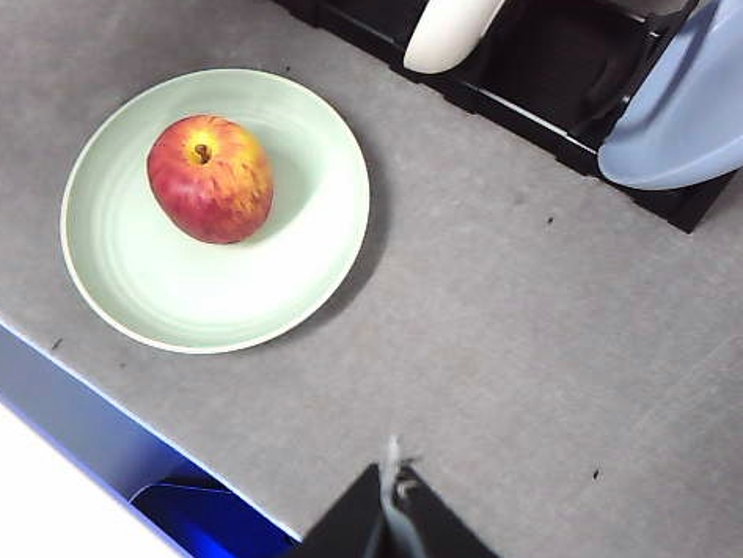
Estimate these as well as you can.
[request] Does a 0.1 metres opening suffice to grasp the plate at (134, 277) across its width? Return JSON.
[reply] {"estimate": false}
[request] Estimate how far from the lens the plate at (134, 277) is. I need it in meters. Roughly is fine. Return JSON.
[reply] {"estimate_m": 0.46}
